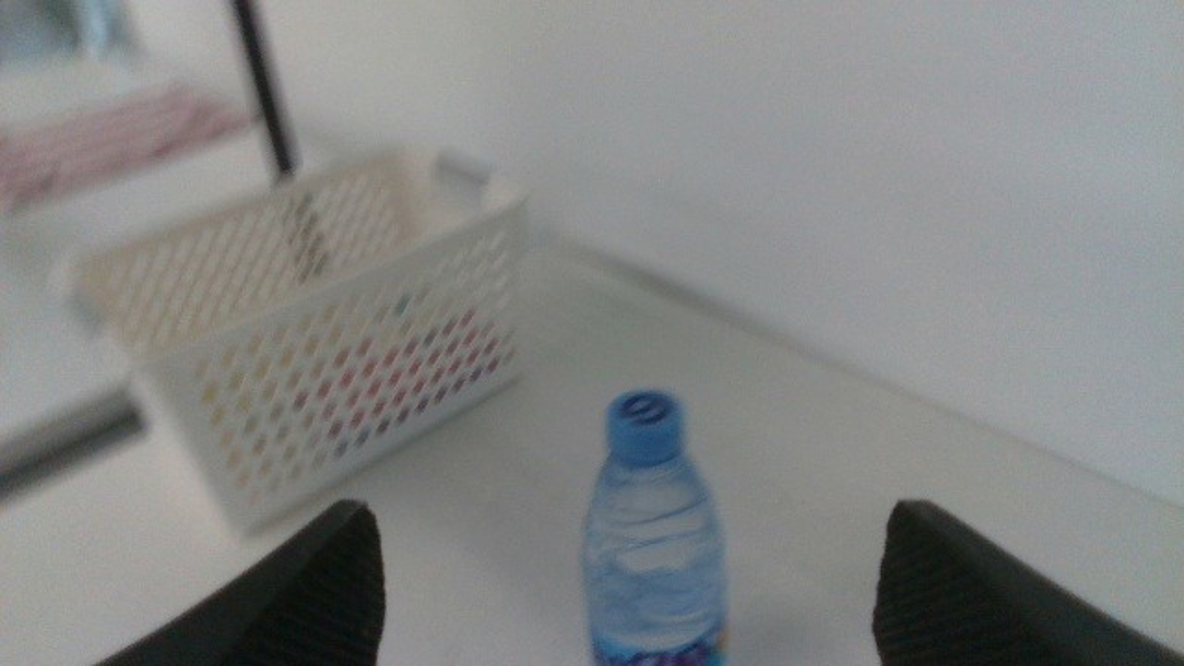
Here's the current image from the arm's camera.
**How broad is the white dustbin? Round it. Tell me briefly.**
10 in

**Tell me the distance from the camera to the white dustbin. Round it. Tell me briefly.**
19 in.

